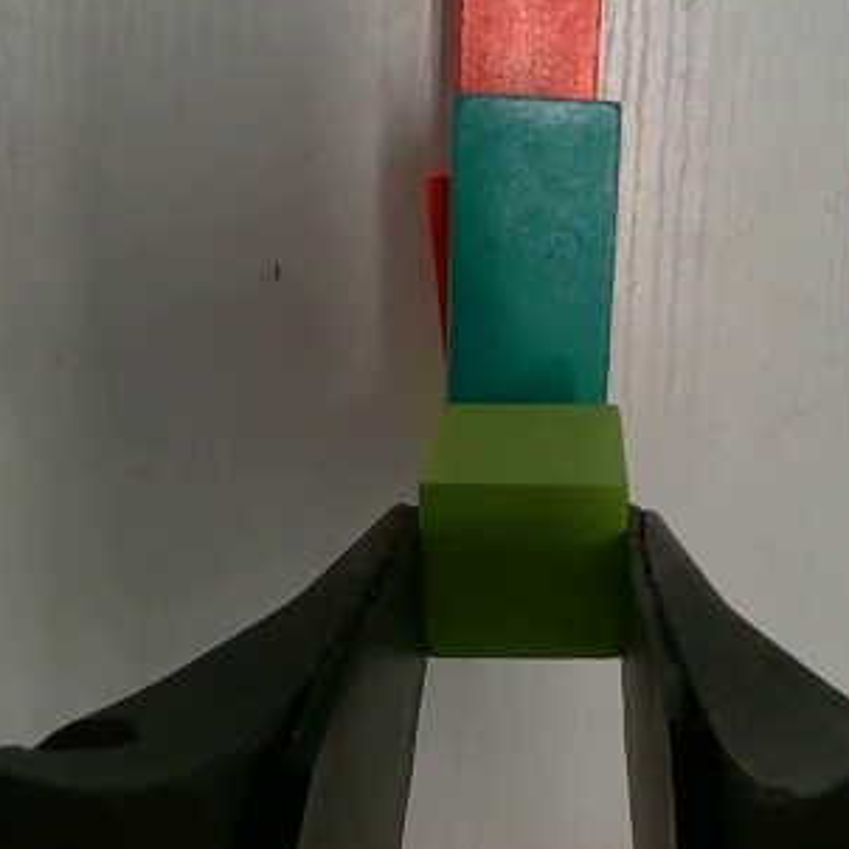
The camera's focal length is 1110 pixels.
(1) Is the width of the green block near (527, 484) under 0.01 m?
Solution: No
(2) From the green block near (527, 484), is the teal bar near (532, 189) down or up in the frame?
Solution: Up
